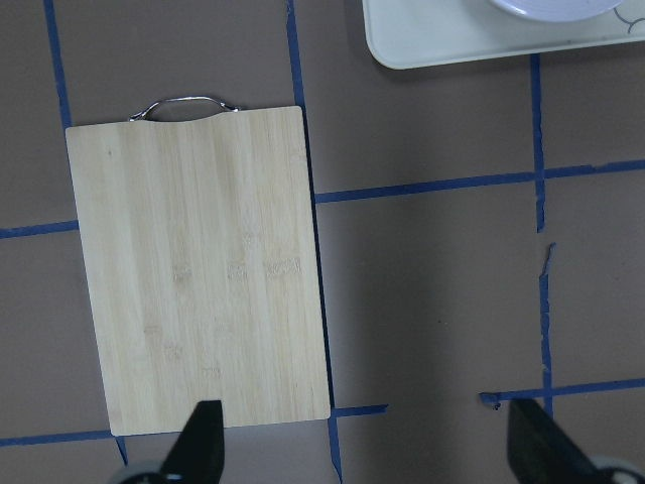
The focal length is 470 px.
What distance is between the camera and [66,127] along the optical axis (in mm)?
478

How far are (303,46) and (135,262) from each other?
0.281 meters

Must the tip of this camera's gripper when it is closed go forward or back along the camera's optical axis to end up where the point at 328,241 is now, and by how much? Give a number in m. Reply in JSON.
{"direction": "forward", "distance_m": 0.333}

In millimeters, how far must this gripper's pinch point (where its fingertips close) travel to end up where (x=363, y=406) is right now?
379

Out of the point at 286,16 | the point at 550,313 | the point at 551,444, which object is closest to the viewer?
the point at 551,444

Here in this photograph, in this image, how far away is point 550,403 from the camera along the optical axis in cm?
51.7

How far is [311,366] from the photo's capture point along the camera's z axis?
505mm

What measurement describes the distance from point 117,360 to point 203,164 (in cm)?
23.1

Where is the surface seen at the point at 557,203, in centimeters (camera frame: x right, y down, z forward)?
(24.1, -4.2, 48.5)

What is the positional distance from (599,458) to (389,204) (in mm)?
373

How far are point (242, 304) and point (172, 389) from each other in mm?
123

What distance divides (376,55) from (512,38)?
5.38 inches

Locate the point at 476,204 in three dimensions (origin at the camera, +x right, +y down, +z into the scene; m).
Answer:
(0.157, -0.041, 0.486)

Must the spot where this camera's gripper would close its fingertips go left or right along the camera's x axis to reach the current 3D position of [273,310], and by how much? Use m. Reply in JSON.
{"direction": "left", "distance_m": 0.067}

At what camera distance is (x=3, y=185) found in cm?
48.6

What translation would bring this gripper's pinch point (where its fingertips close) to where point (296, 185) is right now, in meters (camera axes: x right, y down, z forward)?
(-0.042, -0.118, 0.320)

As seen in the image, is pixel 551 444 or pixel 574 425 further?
pixel 574 425

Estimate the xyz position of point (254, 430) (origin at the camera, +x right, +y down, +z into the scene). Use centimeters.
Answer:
(-7.9, 20.8, 52.1)

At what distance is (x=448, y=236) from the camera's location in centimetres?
49.1

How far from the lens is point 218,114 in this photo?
47.3 cm

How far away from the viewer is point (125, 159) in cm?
47.7

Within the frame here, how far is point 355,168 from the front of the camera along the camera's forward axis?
1.587 ft

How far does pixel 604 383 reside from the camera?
0.514m

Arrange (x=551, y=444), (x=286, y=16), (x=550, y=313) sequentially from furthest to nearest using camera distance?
(x=550, y=313) → (x=286, y=16) → (x=551, y=444)

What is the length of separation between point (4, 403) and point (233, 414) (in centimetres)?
25.8

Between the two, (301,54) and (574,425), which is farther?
(574,425)
